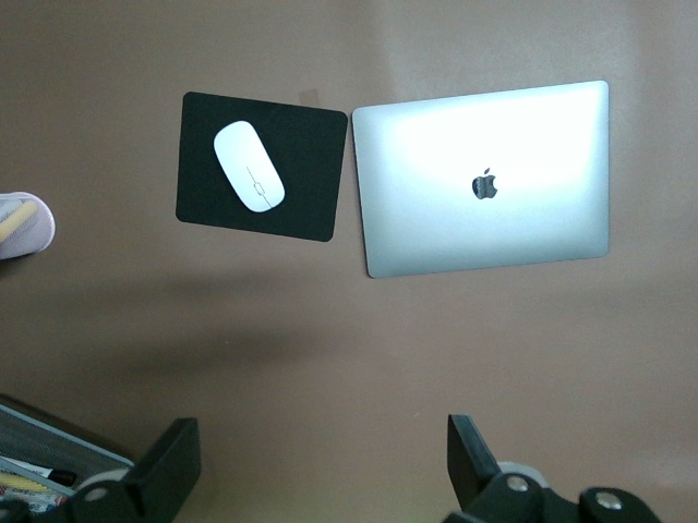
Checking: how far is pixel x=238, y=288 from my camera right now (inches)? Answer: 22
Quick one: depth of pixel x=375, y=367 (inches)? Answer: 23
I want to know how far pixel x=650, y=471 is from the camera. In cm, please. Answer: 59
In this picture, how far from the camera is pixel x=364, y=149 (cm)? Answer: 52
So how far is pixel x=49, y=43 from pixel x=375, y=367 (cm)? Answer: 58
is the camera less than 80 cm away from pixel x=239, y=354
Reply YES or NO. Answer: YES
